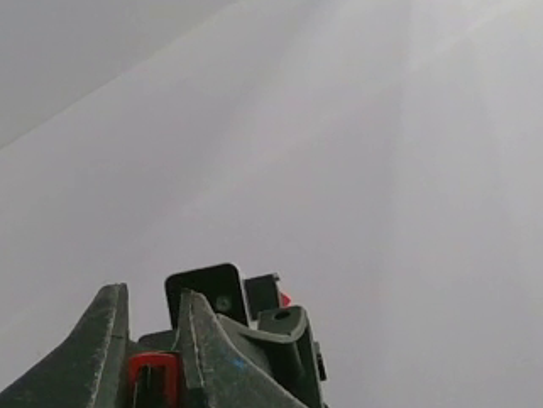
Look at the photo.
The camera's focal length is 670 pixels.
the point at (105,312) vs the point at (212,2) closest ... the point at (105,312)
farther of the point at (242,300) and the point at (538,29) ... the point at (538,29)
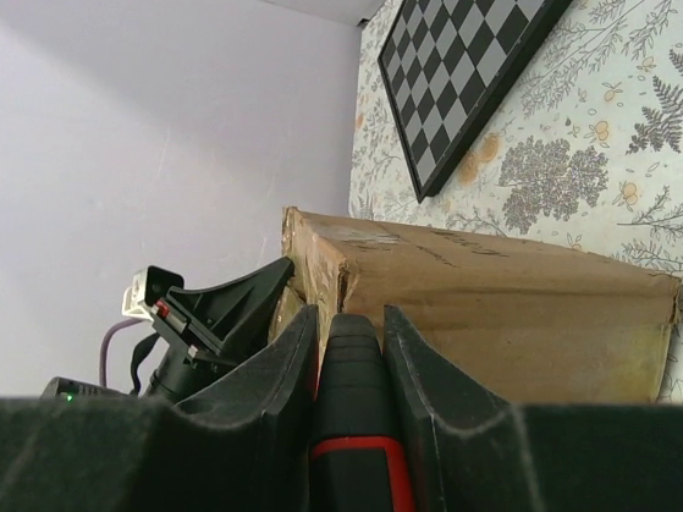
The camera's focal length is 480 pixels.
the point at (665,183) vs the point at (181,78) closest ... the point at (665,183)
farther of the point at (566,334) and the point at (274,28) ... the point at (274,28)
